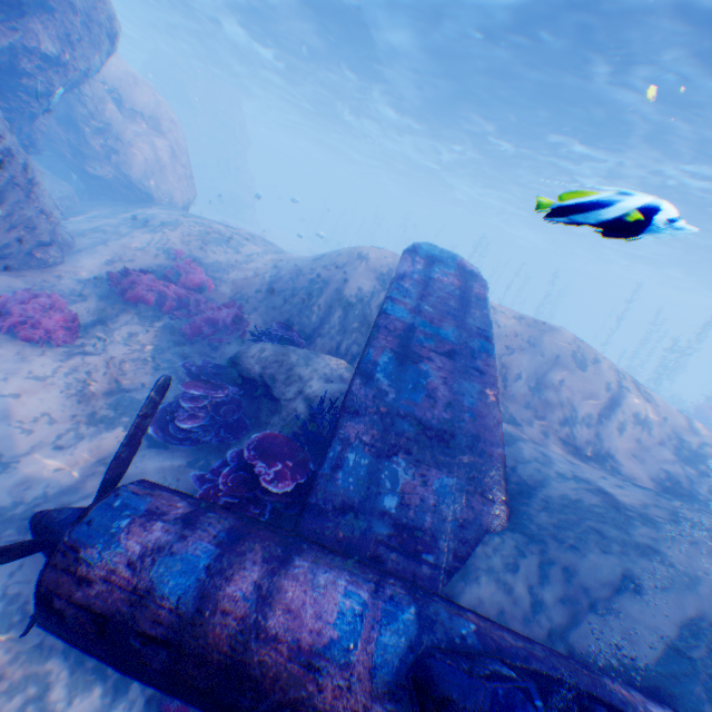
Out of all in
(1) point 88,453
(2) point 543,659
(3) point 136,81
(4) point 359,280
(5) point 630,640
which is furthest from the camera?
(3) point 136,81

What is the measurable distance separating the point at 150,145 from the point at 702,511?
2002 centimetres

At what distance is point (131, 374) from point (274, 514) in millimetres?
4510

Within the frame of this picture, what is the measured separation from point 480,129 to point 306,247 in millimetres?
22998

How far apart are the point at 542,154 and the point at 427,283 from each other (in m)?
23.8

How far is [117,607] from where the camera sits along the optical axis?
8.87 feet

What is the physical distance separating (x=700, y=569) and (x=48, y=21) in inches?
621

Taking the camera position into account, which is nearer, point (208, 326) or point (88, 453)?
point (88, 453)

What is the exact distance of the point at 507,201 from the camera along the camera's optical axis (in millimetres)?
39844

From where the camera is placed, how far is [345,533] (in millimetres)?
4234

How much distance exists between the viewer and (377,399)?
17.2ft

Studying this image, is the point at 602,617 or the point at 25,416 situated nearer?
the point at 602,617

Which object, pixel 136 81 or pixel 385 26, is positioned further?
pixel 385 26

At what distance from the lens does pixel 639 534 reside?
4.17 meters

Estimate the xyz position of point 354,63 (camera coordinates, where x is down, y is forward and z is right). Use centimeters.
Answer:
(-1792, 2184, -10)

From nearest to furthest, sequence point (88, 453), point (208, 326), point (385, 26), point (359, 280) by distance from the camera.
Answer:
1. point (88, 453)
2. point (208, 326)
3. point (359, 280)
4. point (385, 26)

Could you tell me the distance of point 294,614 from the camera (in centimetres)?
273

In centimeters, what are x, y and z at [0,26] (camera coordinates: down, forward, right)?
(-665, 718, -716)

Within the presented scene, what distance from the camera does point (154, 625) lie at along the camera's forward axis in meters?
2.66

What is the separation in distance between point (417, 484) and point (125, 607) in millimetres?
3263

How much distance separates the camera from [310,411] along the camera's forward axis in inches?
234

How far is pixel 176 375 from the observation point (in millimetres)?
7480

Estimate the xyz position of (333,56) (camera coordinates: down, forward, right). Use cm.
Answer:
(-1848, 2194, -141)
